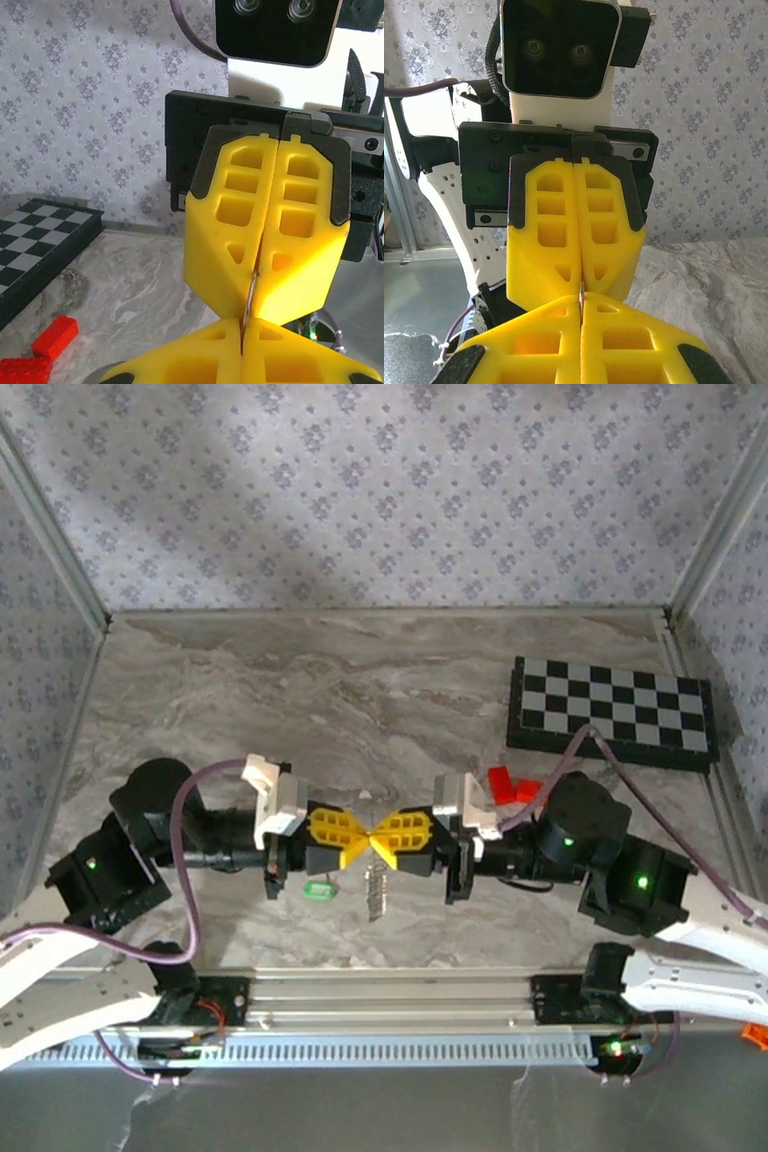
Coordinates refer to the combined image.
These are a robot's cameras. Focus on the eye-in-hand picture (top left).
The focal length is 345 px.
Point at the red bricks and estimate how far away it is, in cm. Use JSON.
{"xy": [34, 350], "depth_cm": 46.9}
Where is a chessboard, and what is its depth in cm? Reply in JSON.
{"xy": [3, 262], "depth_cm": 58.7}
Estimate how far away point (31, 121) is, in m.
0.73
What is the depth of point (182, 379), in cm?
7.2
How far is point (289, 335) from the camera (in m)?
0.08
